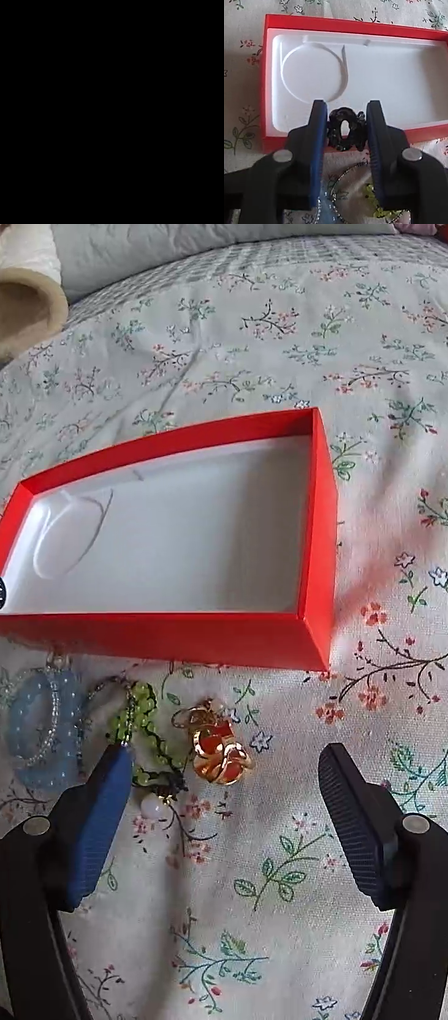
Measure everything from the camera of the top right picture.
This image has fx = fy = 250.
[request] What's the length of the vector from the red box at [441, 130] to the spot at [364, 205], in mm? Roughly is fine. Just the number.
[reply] 86
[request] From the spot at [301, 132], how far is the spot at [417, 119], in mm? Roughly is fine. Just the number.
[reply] 125
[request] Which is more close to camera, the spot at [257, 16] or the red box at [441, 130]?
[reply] red box at [441, 130]
